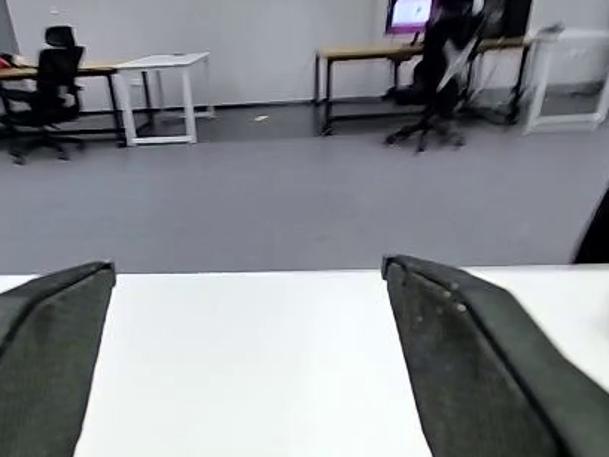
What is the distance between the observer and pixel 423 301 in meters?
0.084

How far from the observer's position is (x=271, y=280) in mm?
505

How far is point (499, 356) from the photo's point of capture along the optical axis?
6.4 cm

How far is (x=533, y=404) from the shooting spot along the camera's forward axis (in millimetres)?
59

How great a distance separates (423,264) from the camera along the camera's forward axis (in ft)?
0.300

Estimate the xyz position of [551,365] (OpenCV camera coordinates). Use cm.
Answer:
(3.2, 1.8, 6.3)

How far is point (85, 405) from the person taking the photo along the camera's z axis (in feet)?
0.280

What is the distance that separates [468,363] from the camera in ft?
0.230

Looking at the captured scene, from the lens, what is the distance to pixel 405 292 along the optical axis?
3.68 inches

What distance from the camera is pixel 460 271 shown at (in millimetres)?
85
